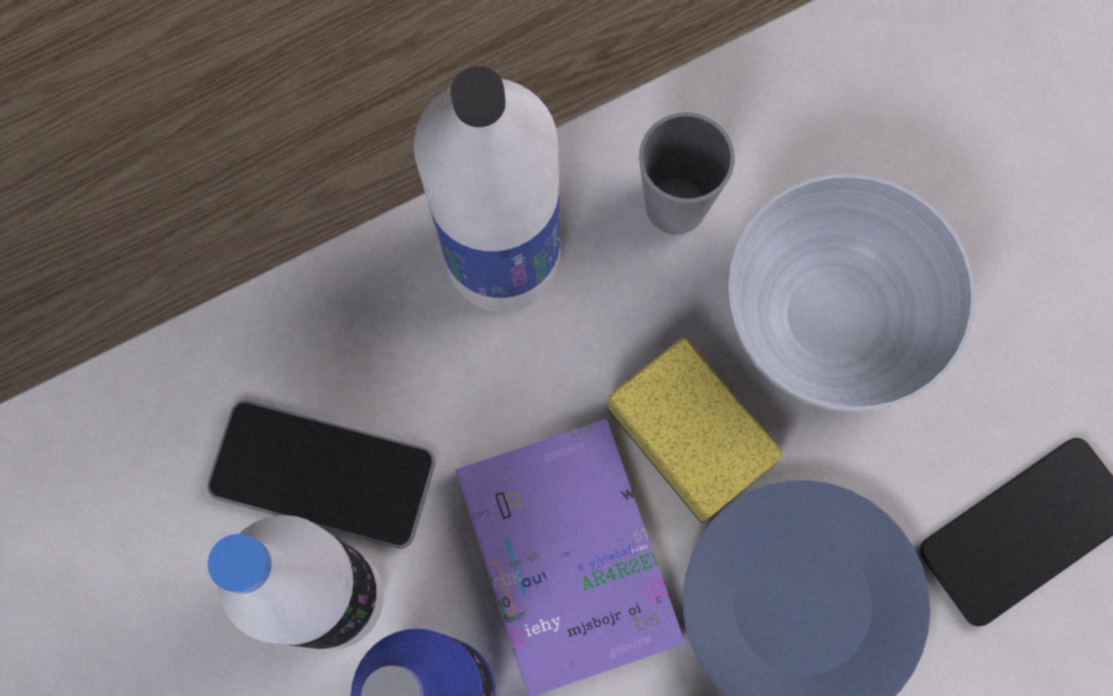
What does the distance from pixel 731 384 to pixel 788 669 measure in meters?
0.212

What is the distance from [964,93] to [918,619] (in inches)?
16.33

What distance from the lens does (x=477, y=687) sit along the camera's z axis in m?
0.823

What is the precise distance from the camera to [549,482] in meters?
1.021

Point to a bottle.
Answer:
[492,188]

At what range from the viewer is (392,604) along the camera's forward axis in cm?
102.0

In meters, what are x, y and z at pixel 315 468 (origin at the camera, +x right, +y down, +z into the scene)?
(-0.178, 0.089, 1.035)

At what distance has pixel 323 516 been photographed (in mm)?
1027

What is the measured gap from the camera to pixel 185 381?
1060 mm

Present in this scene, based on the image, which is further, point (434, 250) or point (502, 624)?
point (434, 250)

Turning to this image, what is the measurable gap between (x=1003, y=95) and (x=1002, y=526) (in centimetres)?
34.2

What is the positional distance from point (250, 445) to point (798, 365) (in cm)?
41.3

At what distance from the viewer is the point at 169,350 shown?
3.496ft

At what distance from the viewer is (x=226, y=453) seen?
40.88 inches

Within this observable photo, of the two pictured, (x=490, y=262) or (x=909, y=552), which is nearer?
(x=490, y=262)

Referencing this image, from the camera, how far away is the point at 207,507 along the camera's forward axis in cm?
103.7

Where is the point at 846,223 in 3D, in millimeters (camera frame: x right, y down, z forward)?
(219, -94, 1057)
